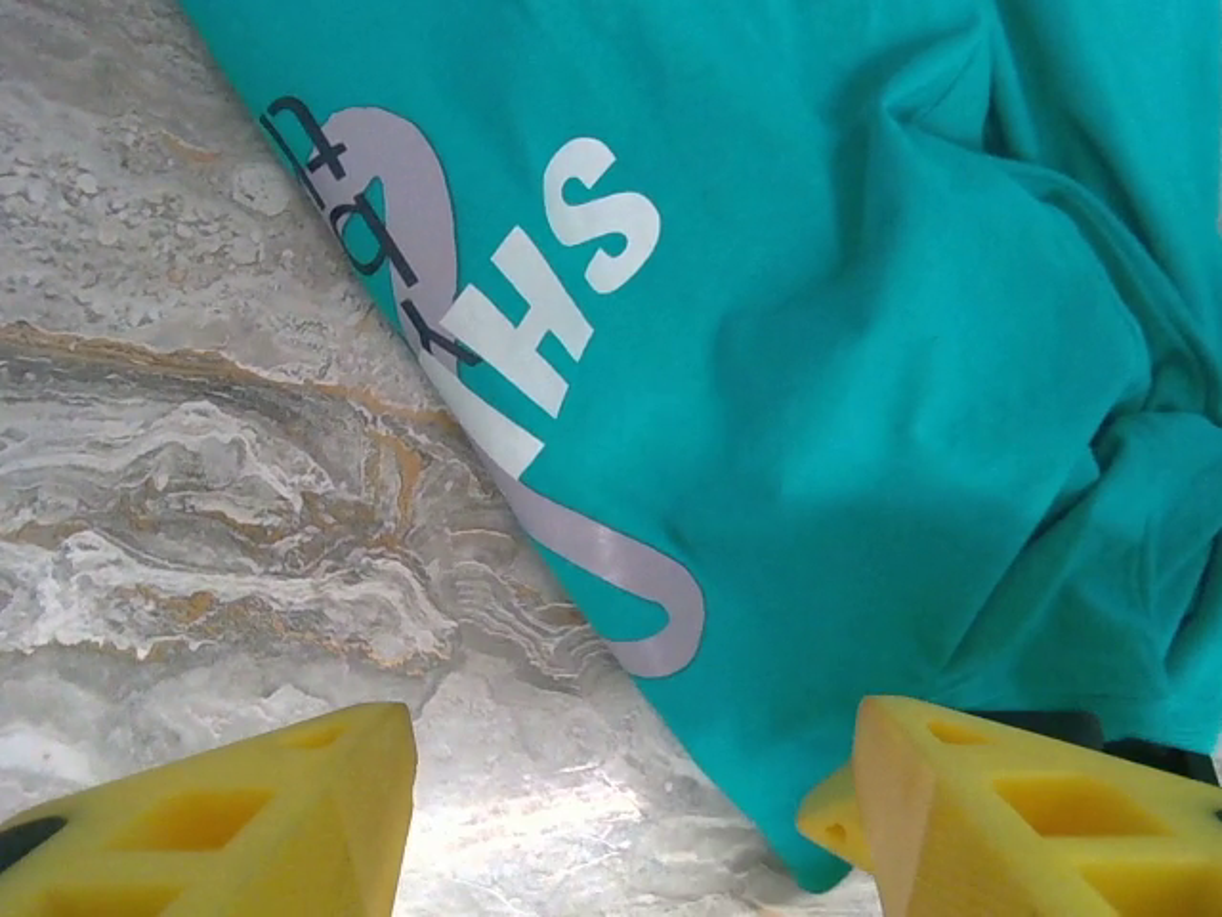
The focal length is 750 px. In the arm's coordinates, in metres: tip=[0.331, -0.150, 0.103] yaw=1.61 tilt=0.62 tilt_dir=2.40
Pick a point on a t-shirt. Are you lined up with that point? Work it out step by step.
T-shirt: at (860, 344)
Spot straight below the gripper: (459, 608)
Offset right in the image: about 0.090 m
Offset up in the image: about 0.061 m
Image right, in the arm's axes = (cos(yaw), sin(yaw)) = (cos(1.61), sin(1.61)) = (-0.039, 0.999)
Image up, in the arm's axes = (-sin(yaw), cos(yaw)) = (-0.999, -0.039)
Move = offset right * image right + offset up * image up = 0.090 * (-0.039, 0.999) + 0.061 * (-0.999, -0.039) = (-0.064, 0.088) m
Goal = tip + move = (0.331, -0.150) + (-0.064, 0.088) = (0.267, -0.062) m
Length of the move = sqrt((-0.064)^2 + 0.088^2) = 0.109 m
Lined up (within 0.02 m)? 0.109 >= 0.02, so no
